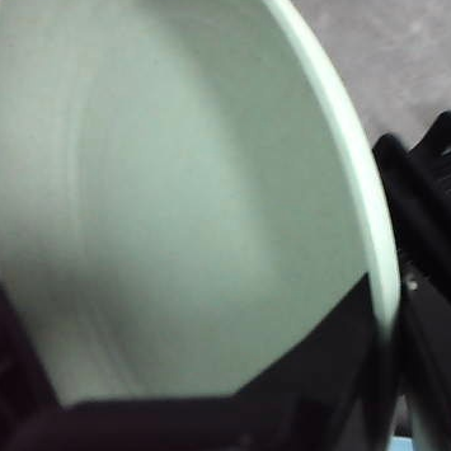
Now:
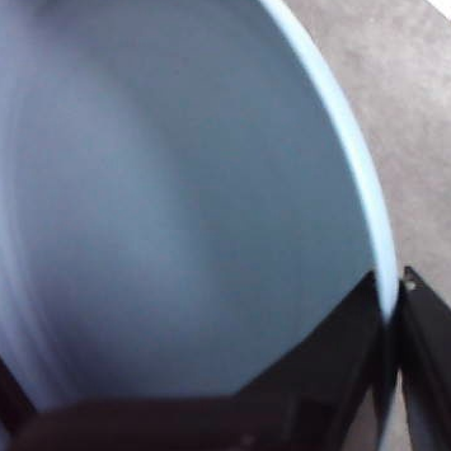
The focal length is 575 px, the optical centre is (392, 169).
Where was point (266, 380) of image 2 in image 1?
on the gripper
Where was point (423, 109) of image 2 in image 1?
out of view
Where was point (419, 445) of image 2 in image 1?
on the gripper
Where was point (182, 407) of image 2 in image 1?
on the gripper
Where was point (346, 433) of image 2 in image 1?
on the gripper
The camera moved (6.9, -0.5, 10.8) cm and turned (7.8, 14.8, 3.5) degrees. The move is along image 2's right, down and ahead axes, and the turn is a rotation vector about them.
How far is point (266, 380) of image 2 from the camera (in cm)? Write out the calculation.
Same point in image 1: it moves with the camera, so can't triangulate
Depth ≈ 8.3 cm
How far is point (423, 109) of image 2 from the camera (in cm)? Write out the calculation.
Same point in image 1: out of view, so can't triangulate
Depth ≈ 60.3 cm
